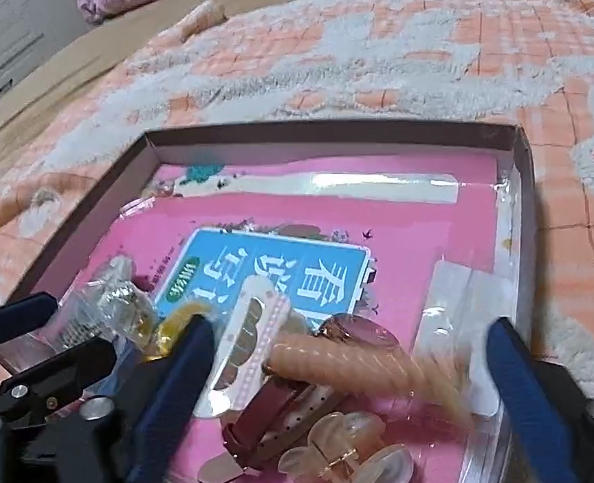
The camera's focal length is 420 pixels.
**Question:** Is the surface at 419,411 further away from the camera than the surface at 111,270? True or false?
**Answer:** False

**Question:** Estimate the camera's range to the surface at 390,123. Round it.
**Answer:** About 25 centimeters

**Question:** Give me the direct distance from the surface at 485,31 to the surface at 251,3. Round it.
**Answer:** About 55 centimeters

